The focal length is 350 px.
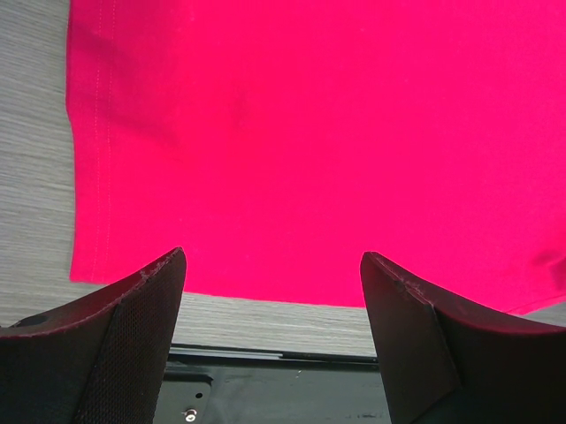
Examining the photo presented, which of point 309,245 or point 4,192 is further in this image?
point 309,245

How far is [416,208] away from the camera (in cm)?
30.8

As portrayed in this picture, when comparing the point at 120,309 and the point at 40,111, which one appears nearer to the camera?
the point at 120,309

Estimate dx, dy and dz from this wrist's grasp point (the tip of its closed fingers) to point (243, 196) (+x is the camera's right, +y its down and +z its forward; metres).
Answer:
(-0.027, -0.031, 0.113)

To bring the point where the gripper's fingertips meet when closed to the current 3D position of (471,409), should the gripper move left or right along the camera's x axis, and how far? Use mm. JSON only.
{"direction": "right", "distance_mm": 42}

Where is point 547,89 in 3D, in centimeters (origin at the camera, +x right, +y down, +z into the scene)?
(23.1, -10.9, 30.1)

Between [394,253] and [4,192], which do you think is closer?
[4,192]

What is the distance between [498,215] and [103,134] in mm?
351

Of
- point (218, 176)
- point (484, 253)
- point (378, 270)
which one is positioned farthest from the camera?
point (484, 253)

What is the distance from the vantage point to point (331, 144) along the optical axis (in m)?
0.27

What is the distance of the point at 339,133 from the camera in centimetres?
26.5

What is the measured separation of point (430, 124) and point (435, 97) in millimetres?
21

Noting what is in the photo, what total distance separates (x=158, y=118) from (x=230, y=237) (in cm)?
10.0

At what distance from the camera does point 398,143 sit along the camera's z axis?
28.1 centimetres

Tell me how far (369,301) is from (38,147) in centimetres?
21.8

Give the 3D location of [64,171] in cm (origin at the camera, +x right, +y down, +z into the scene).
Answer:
(-14.3, -2.8, 22.5)

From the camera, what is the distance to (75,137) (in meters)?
0.22

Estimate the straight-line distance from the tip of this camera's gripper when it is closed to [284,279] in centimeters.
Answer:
15.4

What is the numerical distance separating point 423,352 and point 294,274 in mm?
215

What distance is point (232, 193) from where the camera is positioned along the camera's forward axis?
25.9 cm

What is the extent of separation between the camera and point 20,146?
21.3 cm

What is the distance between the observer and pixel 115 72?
21.3cm

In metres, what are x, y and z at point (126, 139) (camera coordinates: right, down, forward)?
(-0.103, -0.049, 0.227)

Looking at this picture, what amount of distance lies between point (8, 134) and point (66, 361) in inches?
8.20

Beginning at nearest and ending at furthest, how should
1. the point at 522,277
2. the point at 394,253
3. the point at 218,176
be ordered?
1. the point at 218,176
2. the point at 394,253
3. the point at 522,277

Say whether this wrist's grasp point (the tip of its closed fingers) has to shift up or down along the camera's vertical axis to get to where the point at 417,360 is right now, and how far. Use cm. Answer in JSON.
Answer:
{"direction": "down", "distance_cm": 2.0}

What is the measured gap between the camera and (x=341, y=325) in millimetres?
337
